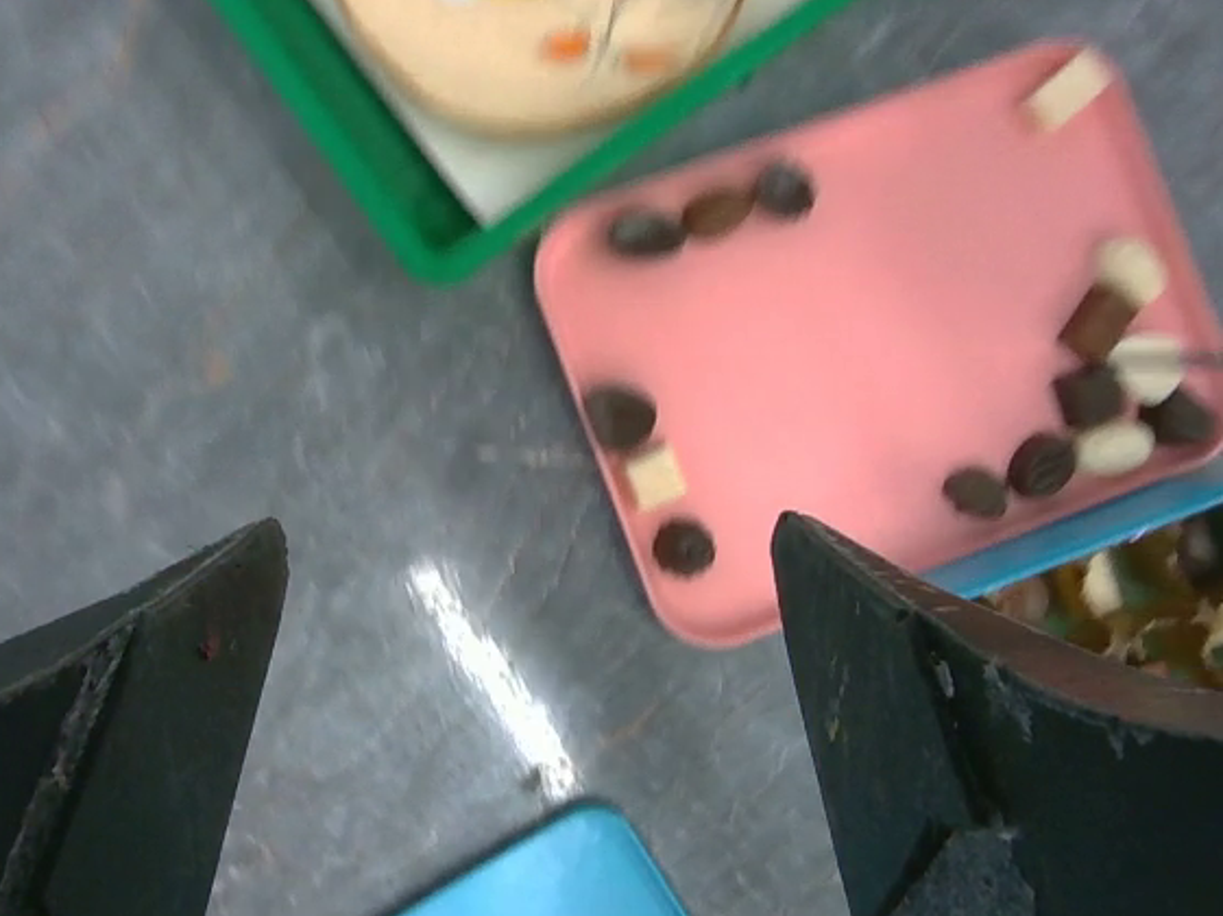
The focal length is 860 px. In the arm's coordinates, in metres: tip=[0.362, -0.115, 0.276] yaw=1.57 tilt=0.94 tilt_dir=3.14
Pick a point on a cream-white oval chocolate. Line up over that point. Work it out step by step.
Cream-white oval chocolate: pixel (1115, 448)
Going straight down, the gripper lands at: (535, 502)
Error right in the picture ≈ 0.279 m
Error up in the picture ≈ 0.023 m
Picture right, in the arm's axes = (cos(yaw), sin(yaw)) = (cos(1.57), sin(1.57)) = (0.001, 1.000)
Picture up, in the arm's axes = (-sin(yaw), cos(yaw)) = (-1.000, 0.001)
Move = error right · picture right + error up · picture up = 0.279 · (0.001, 1.000) + 0.023 · (-1.000, 0.001) = (-0.023, 0.279) m
Target = tip + move = (0.362, -0.115) + (-0.023, 0.279) = (0.339, 0.164) m
Distance to move = √((-0.023)² + 0.279²) = 0.280 m
Lined up to begin with (within 0.02 m)? 0.280 ≥ 0.02, so no
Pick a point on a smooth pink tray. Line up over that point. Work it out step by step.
Smooth pink tray: pixel (846, 354)
Going straight down, the gripper lands at: (535, 502)
Error right in the picture ≈ 0.153 m
Error up in the picture ≈ 0.071 m
Picture right, in the arm's axes = (cos(yaw), sin(yaw)) = (cos(1.57), sin(1.57)) = (0.001, 1.000)
Picture up, in the arm's axes = (-sin(yaw), cos(yaw)) = (-1.000, 0.001)
Move = error right · picture right + error up · picture up = 0.153 · (0.001, 1.000) + 0.071 · (-1.000, 0.001) = (-0.071, 0.153) m
Target = tip + move = (0.362, -0.115) + (-0.071, 0.153) = (0.291, 0.038) m
Distance to move = √((-0.071)² + 0.153²) = 0.169 m
Lined up to begin with (within 0.02 m)? 0.169 ≥ 0.02, so no
